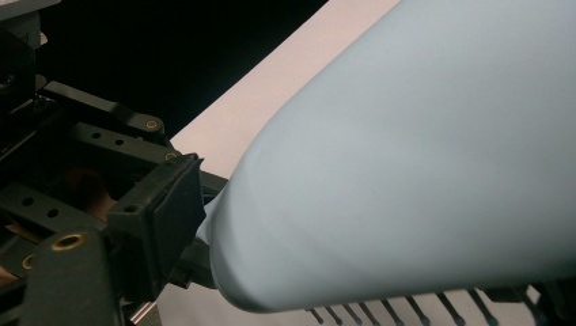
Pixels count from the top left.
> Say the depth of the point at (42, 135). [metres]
About 0.117 metres.
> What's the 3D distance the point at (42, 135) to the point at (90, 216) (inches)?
I get 1.7 inches.
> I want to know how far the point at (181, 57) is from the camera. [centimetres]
It's 90.8 centimetres away.
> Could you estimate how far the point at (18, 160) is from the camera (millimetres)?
Looks like 111 millimetres.
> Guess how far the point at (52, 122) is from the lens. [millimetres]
Its depth is about 119 millimetres.
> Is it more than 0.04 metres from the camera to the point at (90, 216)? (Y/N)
Y
